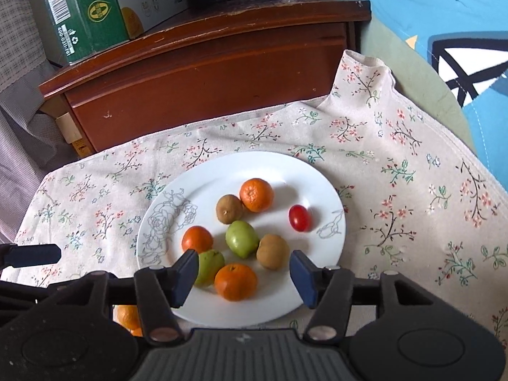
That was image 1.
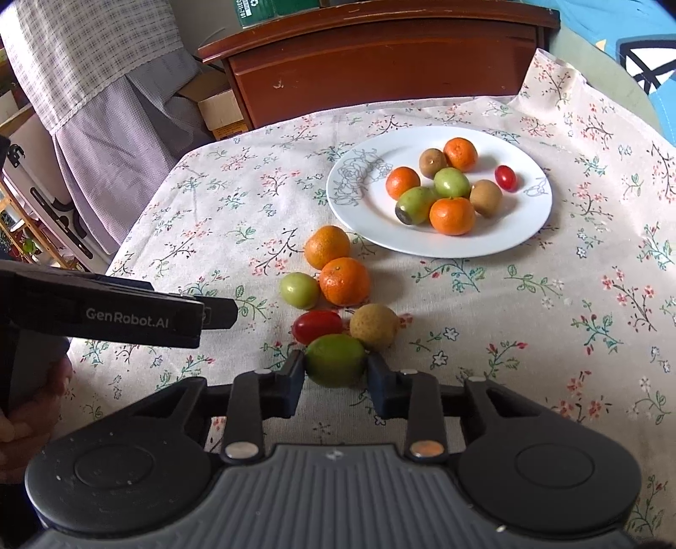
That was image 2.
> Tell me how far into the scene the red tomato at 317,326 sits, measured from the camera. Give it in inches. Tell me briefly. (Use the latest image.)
7 inches or so.
